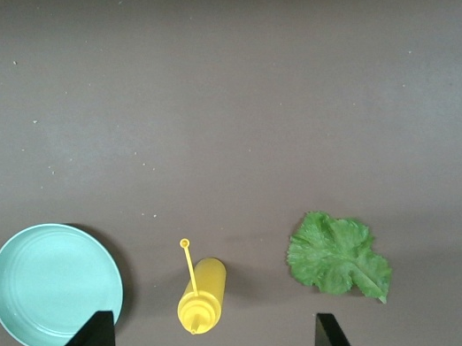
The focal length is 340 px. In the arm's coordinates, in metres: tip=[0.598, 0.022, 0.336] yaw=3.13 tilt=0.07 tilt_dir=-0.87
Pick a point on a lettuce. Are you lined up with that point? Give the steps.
Lettuce: pixel (339, 256)
Where the gripper would land: (243, 222)
Gap right in the image ≈ 0.138 m
Gap up in the image ≈ -0.048 m
Image right, in the arm's axes = (cos(yaw), sin(yaw)) = (cos(3.13), sin(3.13)) = (-1.000, 0.012)
Image up, in the arm's axes = (-sin(yaw), cos(yaw)) = (-0.012, -1.000)
Move = gap right × image right + gap up × image up = 0.138 × (-1.000, 0.012) + (-0.048) × (-0.012, -1.000) = (-0.137, 0.050) m
Goal = tip + move = (0.598, 0.022) + (-0.137, 0.050) = (0.461, 0.072) m
Distance to move = √((-0.137)² + 0.050²) = 0.146 m
Lined up (within 0.02 m)? 0.146 ≥ 0.02, so no
